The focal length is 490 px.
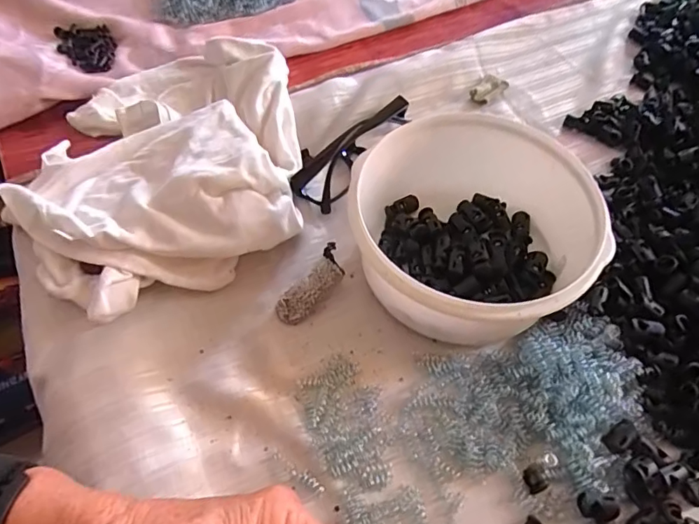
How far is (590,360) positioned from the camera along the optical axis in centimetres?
31.1

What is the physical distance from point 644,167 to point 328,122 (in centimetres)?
26.7

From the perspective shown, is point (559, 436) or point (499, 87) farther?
point (499, 87)

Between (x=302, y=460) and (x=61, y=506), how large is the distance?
0.415ft

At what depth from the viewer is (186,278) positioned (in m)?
0.352

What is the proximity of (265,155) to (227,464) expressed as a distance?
0.676ft

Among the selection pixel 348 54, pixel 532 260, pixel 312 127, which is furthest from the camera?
pixel 348 54

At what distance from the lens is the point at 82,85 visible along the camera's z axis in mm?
474

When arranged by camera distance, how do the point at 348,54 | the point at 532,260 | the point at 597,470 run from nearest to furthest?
the point at 597,470 → the point at 532,260 → the point at 348,54

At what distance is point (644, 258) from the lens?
1.131 ft

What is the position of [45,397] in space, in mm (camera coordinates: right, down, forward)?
(-197, 88, 317)

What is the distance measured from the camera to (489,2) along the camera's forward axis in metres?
0.557

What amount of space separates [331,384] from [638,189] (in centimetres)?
28.6

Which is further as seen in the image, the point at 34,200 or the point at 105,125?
the point at 105,125

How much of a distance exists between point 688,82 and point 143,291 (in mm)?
517

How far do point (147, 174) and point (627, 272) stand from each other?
0.372 meters

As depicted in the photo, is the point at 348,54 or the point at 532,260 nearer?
the point at 532,260

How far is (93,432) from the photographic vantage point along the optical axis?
297 mm

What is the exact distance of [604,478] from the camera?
0.284 m

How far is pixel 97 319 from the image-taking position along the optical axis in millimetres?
334

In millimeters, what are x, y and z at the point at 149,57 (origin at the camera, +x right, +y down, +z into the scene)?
(-216, -221, 529)

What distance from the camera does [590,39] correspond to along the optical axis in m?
0.520

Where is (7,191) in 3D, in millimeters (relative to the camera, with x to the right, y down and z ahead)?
(-267, -55, 383)
